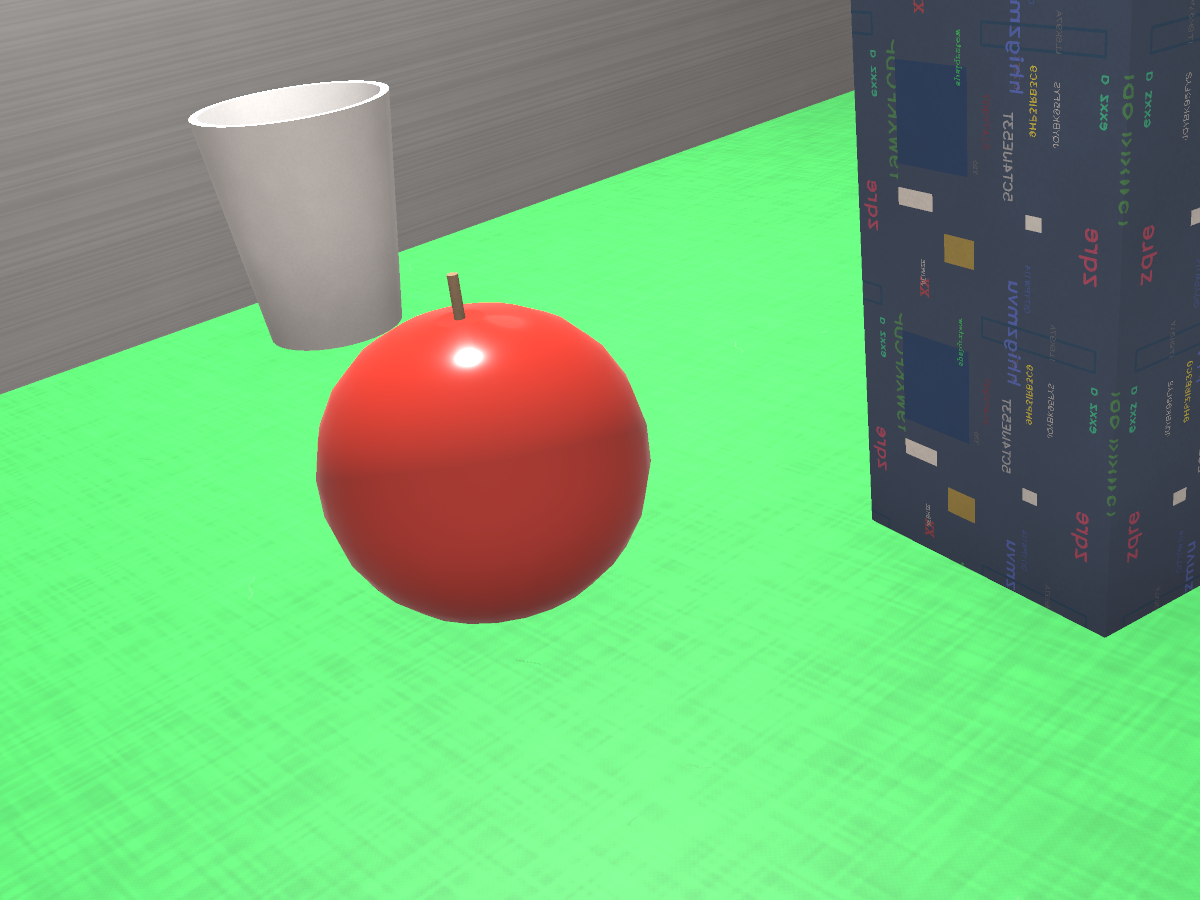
**Question:** How far is it from the cup at (310,207) over to the surface at (601,663) (centimeters)? Just the number.
**Answer:** 24.0

**Question:** Depth order question: does the cup at (310,207) come after the surface at (847,229) going away from the camera? (yes/no)
**Answer:** no

**Question:** What's the distance from my viewpoint to the surface at (850,391) (centimeters)? Just the number.
**Answer:** 41.4

